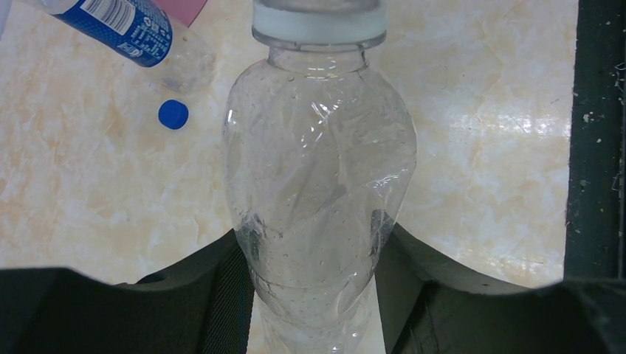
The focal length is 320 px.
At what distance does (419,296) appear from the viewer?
8.6cm

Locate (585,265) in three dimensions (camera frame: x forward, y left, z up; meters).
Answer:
(0.225, -0.191, -0.063)

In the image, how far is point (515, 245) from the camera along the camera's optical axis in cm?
23.7

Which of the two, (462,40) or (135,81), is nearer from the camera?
(462,40)

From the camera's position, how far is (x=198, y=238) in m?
0.314

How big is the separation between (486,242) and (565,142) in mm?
96

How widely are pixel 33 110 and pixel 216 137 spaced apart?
0.288 metres

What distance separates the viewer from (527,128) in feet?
0.810

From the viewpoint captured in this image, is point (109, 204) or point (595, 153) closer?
point (595, 153)

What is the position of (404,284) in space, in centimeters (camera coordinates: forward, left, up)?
(9.9, -2.7, -3.3)

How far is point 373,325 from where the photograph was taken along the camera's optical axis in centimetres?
25.5

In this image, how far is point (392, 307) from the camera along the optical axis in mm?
114

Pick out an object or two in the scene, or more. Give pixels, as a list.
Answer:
- plain clear bottle (317, 178)

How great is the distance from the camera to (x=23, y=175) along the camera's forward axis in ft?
1.313

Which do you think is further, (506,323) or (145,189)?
(145,189)

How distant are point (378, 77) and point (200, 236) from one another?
22.7 cm

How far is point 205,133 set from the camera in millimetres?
332
